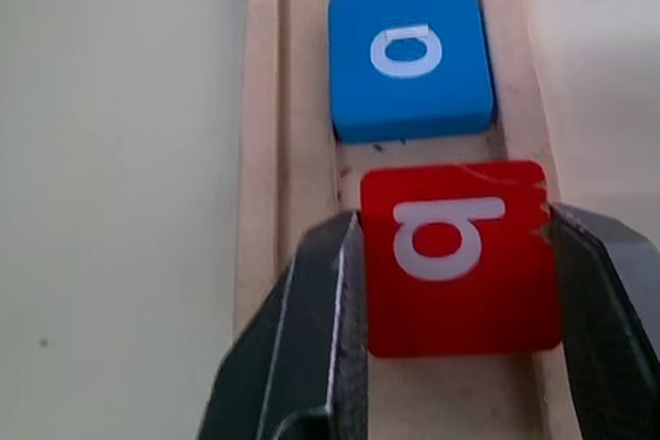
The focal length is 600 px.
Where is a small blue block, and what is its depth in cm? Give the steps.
Position in the image: (409, 55)
Opposite edges: (331, 70), (487, 57)
Apparent size = √((487 − 331)² + (70 − 57)²) = 157 px
Actual size ≈ 3.1 cm
Distance from the camera = focal length × actual size ÷ apparent size = 600 × 3.1 ÷ 157 = 11.8 cm
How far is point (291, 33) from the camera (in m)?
0.128
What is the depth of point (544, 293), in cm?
9.3
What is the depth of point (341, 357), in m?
0.064
